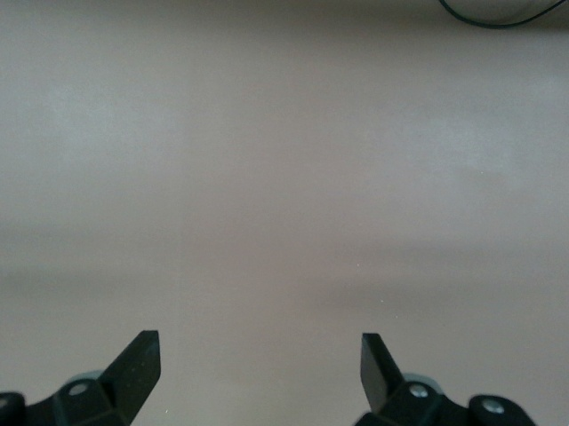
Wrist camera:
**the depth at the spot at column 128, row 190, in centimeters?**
around 54.8 centimeters

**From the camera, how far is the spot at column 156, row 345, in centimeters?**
around 14.8 centimeters

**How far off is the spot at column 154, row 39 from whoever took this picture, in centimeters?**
around 52.3 centimeters

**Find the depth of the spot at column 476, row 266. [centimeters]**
around 60.4 centimeters

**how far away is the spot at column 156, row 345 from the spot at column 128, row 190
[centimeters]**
around 45.6 centimeters

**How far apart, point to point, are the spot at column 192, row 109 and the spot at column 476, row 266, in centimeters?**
around 55.3 centimeters

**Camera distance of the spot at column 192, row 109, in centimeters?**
around 54.0 centimeters

